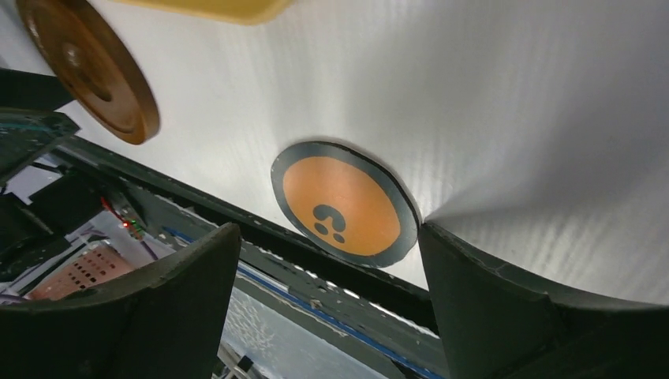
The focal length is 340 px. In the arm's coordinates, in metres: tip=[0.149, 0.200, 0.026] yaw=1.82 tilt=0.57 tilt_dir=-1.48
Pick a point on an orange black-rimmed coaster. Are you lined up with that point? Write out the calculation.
Orange black-rimmed coaster: at (345, 203)
Spot straight below the gripper: (355, 196)
Offset right in the picture: about -0.005 m
Offset up in the picture: about -0.008 m
Picture right, in the arm's axes = (cos(yaw), sin(yaw)) = (cos(1.82), sin(1.82)) = (-0.247, 0.969)
Picture up, in the arm's axes = (-sin(yaw), cos(yaw)) = (-0.969, -0.247)
Move = offset right * picture right + offset up * picture up = -0.005 * (-0.247, 0.969) + (-0.008) * (-0.969, -0.247) = (0.009, -0.003) m
Target = tip + move = (0.149, 0.200) + (0.009, -0.003) = (0.158, 0.197) m
Length of the move = sqrt(0.009^2 + (-0.003)^2) = 0.009 m
Lined up (within 0.02 m)? 0.009 < 0.02, so yes
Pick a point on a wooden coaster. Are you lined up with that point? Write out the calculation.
Wooden coaster: at (87, 55)
Spot straight below the gripper: (355, 196)
Offset right in the picture: about -0.192 m
Offset up in the picture: about 0.025 m
Picture right, in the arm's axes = (cos(yaw), sin(yaw)) = (cos(1.82), sin(1.82)) = (-0.247, 0.969)
Picture up, in the arm's axes = (-sin(yaw), cos(yaw)) = (-0.969, -0.247)
Move = offset right * picture right + offset up * picture up = -0.192 * (-0.247, 0.969) + 0.025 * (-0.969, -0.247) = (0.023, -0.192) m
Target = tip + move = (0.149, 0.200) + (0.023, -0.192) = (0.172, 0.008) m
Length of the move = sqrt(0.023^2 + (-0.192)^2) = 0.193 m
Lined up (within 0.02 m)? 0.193 >= 0.02, so no
